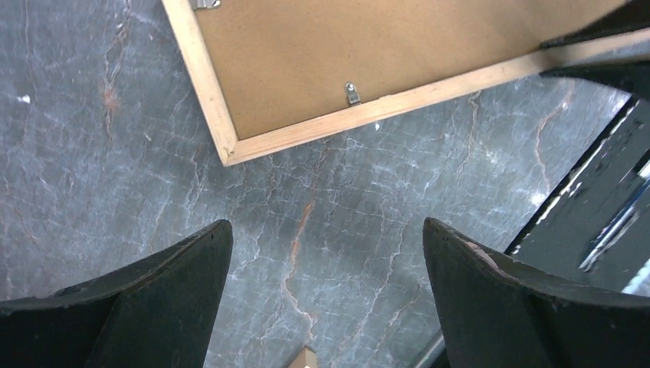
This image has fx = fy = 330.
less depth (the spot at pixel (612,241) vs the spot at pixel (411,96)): spot at pixel (411,96)
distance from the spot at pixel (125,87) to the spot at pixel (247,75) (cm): 9.0
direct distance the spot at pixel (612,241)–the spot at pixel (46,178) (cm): 47.2
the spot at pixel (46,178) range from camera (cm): 24.4
